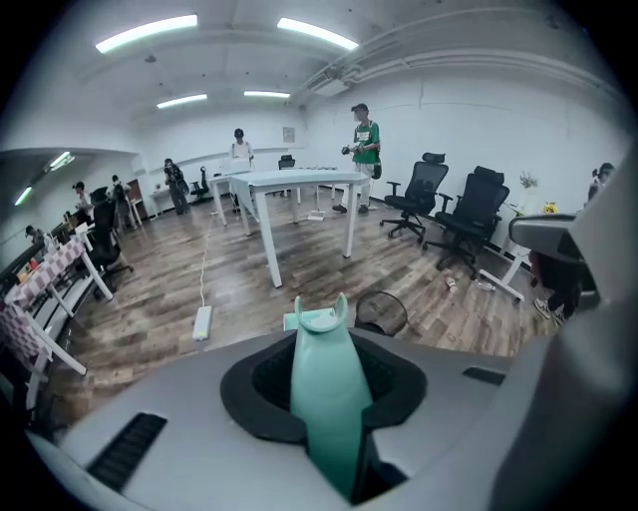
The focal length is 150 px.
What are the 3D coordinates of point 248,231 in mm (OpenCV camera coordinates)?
(-928, -318, 1834)

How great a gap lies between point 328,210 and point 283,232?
116.0 cm

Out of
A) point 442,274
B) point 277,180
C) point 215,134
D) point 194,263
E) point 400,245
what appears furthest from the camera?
point 215,134

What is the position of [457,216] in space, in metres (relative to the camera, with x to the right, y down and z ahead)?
(1.588, -0.458, 1.359)

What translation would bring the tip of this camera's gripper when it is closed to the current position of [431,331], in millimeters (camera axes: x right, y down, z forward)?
(686, 425, 645)

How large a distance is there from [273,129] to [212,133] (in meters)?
2.07

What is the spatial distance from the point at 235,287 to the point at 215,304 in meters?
0.20

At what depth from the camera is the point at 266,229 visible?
0.84m

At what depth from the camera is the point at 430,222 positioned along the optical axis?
2.41m

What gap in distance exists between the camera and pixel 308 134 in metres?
4.81

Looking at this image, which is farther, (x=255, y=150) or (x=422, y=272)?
(x=255, y=150)

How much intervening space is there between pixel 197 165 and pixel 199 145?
2.119ft

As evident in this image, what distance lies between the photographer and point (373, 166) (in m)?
2.08

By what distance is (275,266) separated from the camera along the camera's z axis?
100.2cm

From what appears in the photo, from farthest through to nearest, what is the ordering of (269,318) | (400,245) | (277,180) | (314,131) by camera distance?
1. (314,131)
2. (400,245)
3. (269,318)
4. (277,180)

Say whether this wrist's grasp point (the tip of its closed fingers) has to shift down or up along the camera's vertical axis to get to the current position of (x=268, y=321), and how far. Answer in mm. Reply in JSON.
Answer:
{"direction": "down", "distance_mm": 358}

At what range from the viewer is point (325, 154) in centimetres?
446.1

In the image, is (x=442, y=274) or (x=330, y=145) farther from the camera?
(x=330, y=145)

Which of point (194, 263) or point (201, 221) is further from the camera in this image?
point (201, 221)

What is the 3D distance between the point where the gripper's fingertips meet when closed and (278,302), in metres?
0.96

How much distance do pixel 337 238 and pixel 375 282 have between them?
31.92 inches

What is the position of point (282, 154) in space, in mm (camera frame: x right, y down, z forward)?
(-1413, -3822, 4957)

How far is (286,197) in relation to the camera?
3824mm

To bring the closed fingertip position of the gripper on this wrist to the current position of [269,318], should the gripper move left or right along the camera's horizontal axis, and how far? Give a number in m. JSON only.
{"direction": "left", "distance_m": 0.325}

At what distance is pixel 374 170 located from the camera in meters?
2.12

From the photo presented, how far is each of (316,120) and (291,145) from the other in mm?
1316

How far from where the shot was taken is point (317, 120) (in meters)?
4.15
